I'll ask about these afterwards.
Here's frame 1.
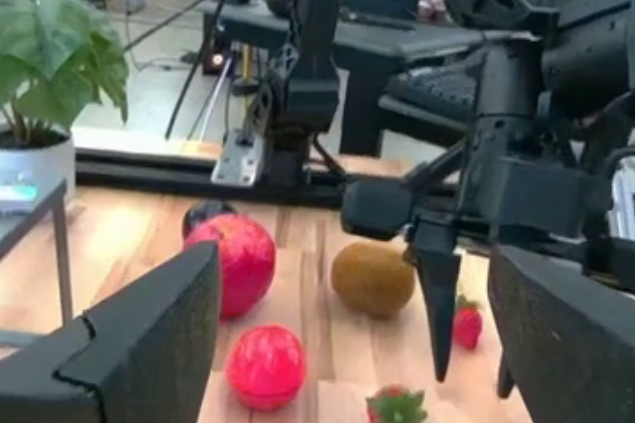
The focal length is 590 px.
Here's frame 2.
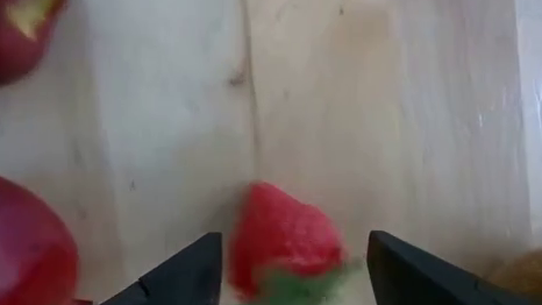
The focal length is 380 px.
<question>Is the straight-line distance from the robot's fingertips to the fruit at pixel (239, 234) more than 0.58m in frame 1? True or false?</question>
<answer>False.</answer>
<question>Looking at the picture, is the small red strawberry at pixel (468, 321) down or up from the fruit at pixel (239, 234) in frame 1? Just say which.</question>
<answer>Down.</answer>
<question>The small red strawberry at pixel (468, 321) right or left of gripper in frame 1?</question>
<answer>Right.</answer>
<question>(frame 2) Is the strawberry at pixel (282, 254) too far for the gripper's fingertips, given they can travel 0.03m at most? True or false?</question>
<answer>False.</answer>
